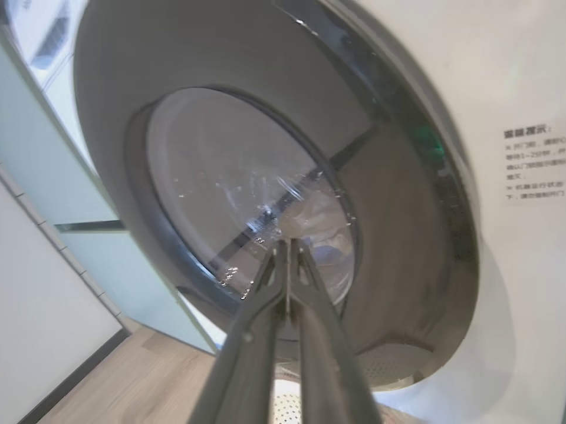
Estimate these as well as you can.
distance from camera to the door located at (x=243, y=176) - 28 cm
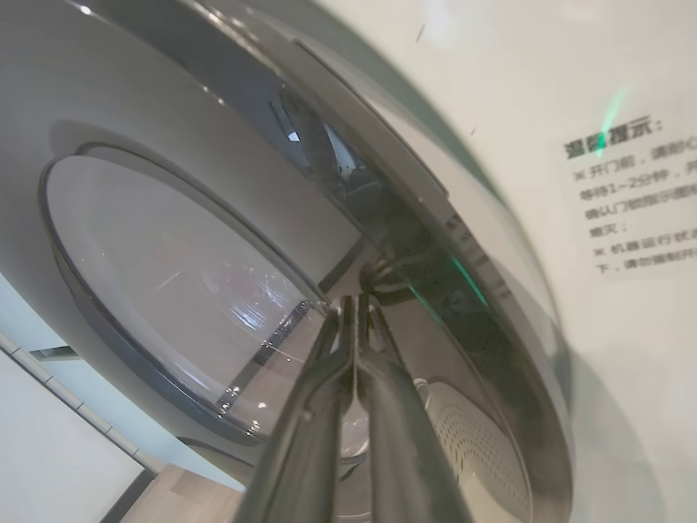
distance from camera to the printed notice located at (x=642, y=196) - 8 cm
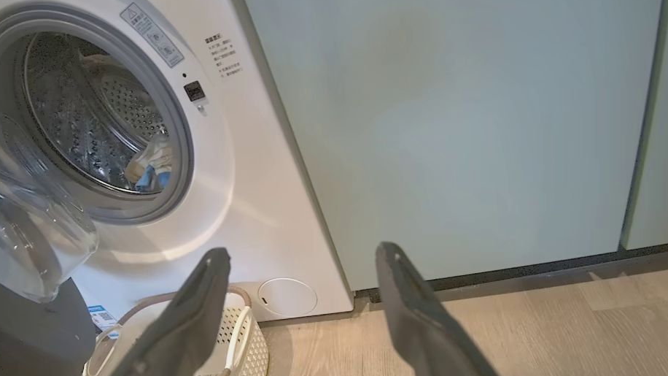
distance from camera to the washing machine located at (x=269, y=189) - 51 cm
